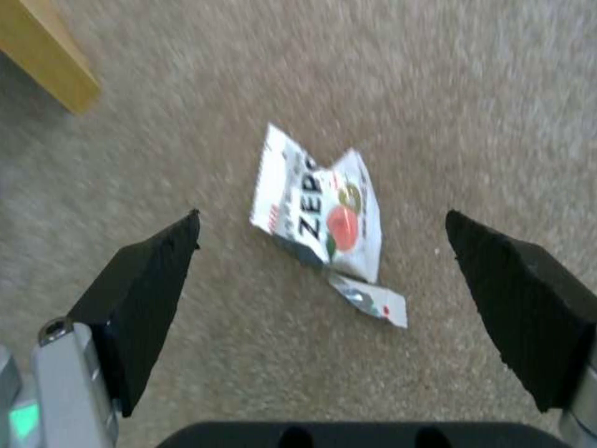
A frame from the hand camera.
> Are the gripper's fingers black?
Yes, the gripper's fingers are black.
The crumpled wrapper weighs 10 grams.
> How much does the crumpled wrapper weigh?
The crumpled wrapper weighs 10 grams.
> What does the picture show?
The picture shows a crumpled white wrapper on a speckled brownish-grey surface, between the two black fingers of a gripper.
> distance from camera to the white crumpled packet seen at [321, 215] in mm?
190 millimeters
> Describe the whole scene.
A crumpled, mostly white wrapper with dark lettering and fruit pictures lies on a speckled brownish-grey surface. Two black gripper fingers reach in from the left and right, and a green light glows at the lower left. Part of a yellowish-tan object shows in the upper left corner.
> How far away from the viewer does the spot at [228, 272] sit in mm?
201 millimeters
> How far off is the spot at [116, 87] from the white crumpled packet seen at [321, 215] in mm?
190 millimeters
